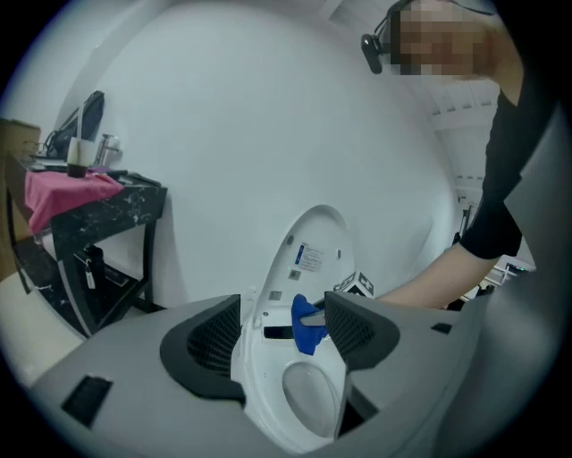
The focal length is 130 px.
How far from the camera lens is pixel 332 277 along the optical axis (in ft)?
2.025

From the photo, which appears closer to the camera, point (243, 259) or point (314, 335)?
point (314, 335)

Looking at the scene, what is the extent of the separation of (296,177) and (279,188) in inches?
4.05

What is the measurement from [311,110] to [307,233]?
25.47 inches

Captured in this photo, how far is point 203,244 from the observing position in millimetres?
649

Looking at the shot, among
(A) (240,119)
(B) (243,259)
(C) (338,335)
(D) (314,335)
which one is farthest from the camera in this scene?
(B) (243,259)

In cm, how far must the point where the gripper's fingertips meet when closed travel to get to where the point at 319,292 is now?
57.4

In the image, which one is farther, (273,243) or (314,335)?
(273,243)

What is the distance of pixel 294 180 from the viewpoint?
0.662 metres

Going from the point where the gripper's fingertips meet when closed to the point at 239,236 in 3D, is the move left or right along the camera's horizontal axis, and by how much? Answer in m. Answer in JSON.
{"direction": "left", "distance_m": 0.255}

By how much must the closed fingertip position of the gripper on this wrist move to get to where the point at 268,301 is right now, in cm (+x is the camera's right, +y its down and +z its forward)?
(-7.9, 24.5, 39.4)

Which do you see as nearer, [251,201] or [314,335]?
[314,335]

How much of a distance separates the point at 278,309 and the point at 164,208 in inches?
29.66

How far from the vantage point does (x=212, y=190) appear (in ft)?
1.955

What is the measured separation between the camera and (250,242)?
0.709 m

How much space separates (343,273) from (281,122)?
0.809m

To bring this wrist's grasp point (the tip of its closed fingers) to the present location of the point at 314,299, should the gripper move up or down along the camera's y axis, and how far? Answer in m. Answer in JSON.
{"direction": "down", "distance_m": 0.285}

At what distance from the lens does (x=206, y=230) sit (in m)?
0.637

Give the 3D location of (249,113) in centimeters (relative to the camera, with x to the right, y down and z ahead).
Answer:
(-17.5, -55.5, 52.1)

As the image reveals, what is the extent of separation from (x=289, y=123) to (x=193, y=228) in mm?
719

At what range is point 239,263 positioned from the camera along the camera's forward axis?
0.726 meters

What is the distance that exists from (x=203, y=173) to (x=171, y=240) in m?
0.403

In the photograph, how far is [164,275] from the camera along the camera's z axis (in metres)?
0.634

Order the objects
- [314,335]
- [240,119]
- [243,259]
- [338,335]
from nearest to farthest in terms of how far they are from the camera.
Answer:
[338,335] → [314,335] → [240,119] → [243,259]

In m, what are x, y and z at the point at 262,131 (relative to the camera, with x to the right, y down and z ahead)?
(-0.114, -0.463, 0.562)

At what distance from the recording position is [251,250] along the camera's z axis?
723 mm

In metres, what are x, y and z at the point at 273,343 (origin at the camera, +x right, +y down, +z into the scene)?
(-0.049, 0.431, 0.416)
